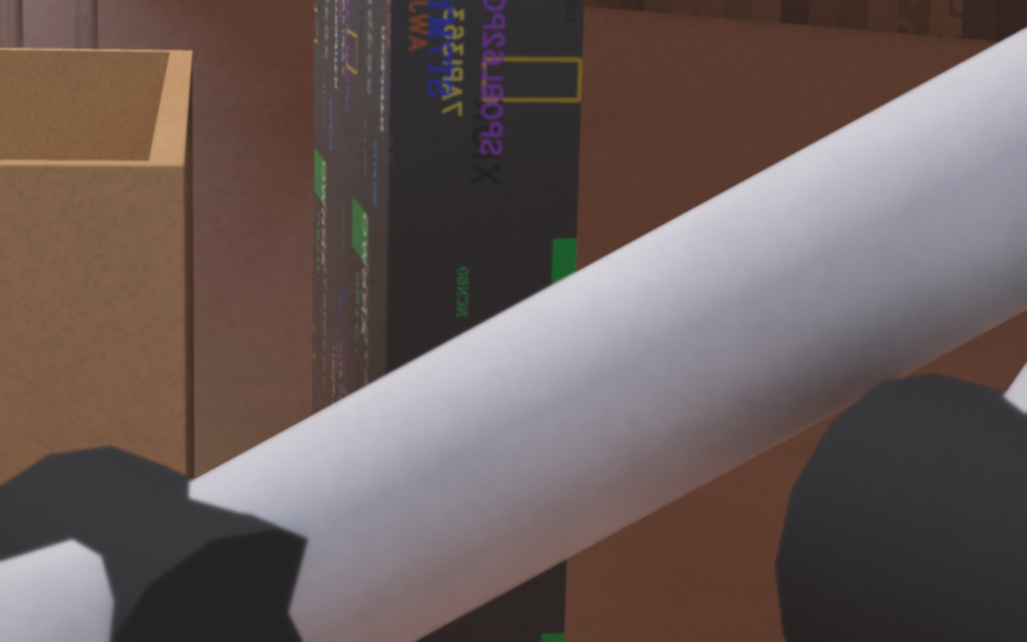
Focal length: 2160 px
1. What's the camera depth reading for the spot at (141, 608)?
34.1 cm
2. Range to the spot at (720, 139)?
238.9 cm
3. Could you estimate how far the spot at (278, 1) is from the camera?
462.0 cm
4. Distance of the spot at (342, 327) from the lens?
66.4 cm
5. Which is further off, the spot at (444, 248) or the spot at (300, 358)?
the spot at (300, 358)
6. How long would a straight line from the spot at (720, 139) to the spot at (278, 1) be?
239.7 cm
7. How far do you reckon the spot at (342, 327) is from the spot at (300, 358)?
61.6 cm
